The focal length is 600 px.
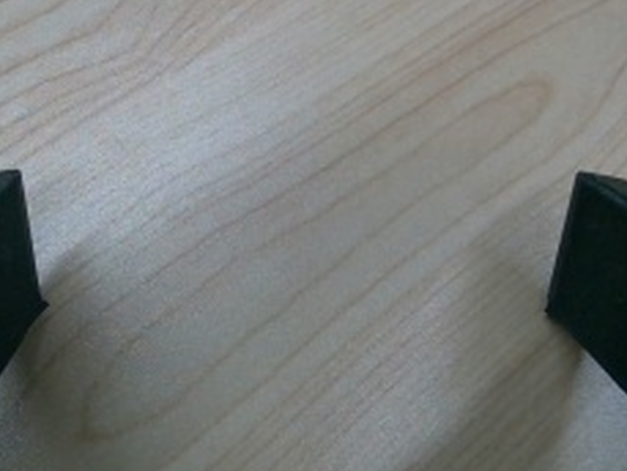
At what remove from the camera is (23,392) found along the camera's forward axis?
90mm

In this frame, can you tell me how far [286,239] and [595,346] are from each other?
0.163ft

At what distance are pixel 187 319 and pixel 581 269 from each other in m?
0.06

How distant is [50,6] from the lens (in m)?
0.12

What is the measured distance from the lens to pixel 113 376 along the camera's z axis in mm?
93

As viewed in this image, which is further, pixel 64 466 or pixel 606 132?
pixel 606 132

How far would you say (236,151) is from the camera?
0.359 feet

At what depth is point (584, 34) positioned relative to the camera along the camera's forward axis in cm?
12.7

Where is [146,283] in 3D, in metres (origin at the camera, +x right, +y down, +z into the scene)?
(-0.028, 0.008, 0.099)

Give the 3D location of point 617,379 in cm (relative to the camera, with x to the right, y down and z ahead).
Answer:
(4.1, 2.0, 8.5)

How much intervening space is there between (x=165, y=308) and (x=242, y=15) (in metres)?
0.06

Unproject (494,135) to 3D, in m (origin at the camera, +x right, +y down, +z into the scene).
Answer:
(0.034, -0.019, 0.116)

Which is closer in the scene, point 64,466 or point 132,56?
point 64,466

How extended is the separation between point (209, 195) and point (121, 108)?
0.03 m

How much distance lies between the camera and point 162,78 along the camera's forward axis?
113 millimetres

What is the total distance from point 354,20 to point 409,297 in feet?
0.19

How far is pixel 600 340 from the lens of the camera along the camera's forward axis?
0.286 ft

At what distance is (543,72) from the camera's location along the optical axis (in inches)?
4.83

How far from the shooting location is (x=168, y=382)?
9.3 cm

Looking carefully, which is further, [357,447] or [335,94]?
[335,94]
